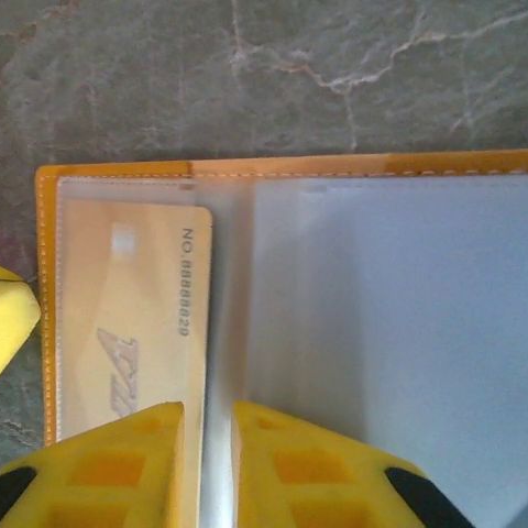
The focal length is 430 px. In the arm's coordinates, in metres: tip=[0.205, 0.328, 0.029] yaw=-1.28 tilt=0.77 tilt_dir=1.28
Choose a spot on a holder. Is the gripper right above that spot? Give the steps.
Holder: pixel (116, 169)
Going straight down, the gripper lands at: (224, 414)
Error right in the picture ≈ -0.038 m
Error up in the picture ≈ 0.059 m
Picture right, in the arm's axes = (cos(yaw), sin(yaw)) = (cos(-1.28), sin(-1.28)) = (0.287, -0.958)
Picture up, in the arm's axes = (-sin(yaw), cos(yaw)) = (0.958, 0.287)
Move = error right × picture right + error up × picture up = -0.038 × (0.287, -0.958) + 0.059 × (0.958, 0.287) = (0.046, 0.053) m
Target = tip + move = (0.205, 0.328) + (0.046, 0.053) = (0.251, 0.381) m
Length of the move = √(0.046² + 0.053²) = 0.070 m
Lined up (within 0.02 m)? 0.070 ≥ 0.02, so no
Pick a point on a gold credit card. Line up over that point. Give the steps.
Gold credit card: pixel (132, 319)
Going straight down, the gripper lands at: (224, 414)
Error right in the picture ≈ -0.028 m
Error up in the picture ≈ 0.019 m
Picture right, in the arm's axes = (cos(yaw), sin(yaw)) = (cos(-1.28), sin(-1.28)) = (0.287, -0.958)
Picture up, in the arm's axes = (-sin(yaw), cos(yaw)) = (0.958, 0.287)
Move = error right × picture right + error up × picture up = -0.028 × (0.287, -0.958) + 0.019 × (0.958, 0.287) = (0.010, 0.032) m
Target = tip + move = (0.205, 0.328) + (0.010, 0.032) = (0.215, 0.360) m
Length of the move = √(0.010² + 0.032²) = 0.034 m
Already lined up (within 0.02 m)? 0.034 ≥ 0.02, so no
